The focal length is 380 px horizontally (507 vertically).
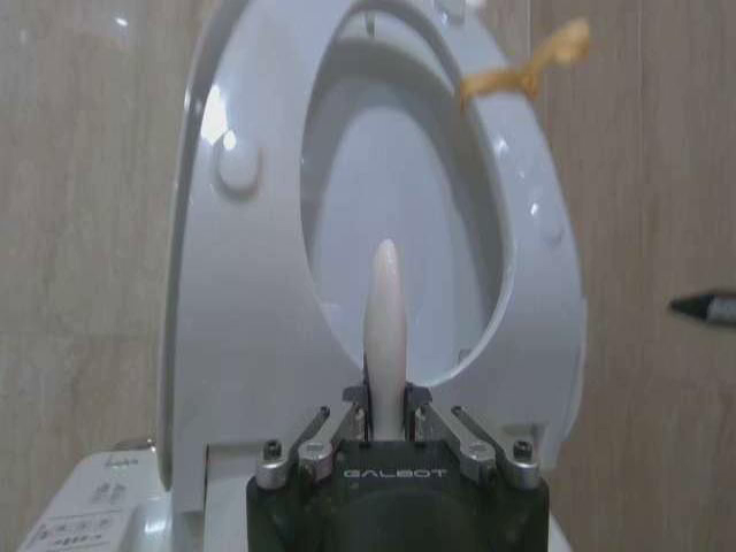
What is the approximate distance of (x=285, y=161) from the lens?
11.91 inches

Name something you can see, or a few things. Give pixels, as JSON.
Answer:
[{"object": "brush", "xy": [385, 335]}]

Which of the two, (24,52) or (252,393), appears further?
(24,52)

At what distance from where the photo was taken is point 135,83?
23.53 inches

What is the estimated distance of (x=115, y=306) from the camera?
56.4 centimetres

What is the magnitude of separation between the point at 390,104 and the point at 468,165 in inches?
4.06

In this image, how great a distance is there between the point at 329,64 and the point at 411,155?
0.114 m

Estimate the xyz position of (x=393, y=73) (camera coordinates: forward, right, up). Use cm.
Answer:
(42.7, 2.7, 18.2)

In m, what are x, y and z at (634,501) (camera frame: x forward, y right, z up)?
(0.644, 0.461, -0.283)

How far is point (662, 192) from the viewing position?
0.615 meters

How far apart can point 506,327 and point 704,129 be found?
1.626 feet

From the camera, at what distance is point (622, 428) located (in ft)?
2.192

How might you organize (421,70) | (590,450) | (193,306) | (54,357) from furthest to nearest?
(590,450)
(54,357)
(421,70)
(193,306)

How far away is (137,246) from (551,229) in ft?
1.911

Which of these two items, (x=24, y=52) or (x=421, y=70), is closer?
(x=421, y=70)

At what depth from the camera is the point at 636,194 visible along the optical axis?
657 mm

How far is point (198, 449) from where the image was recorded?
264 mm

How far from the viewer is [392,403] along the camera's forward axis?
7.12 inches
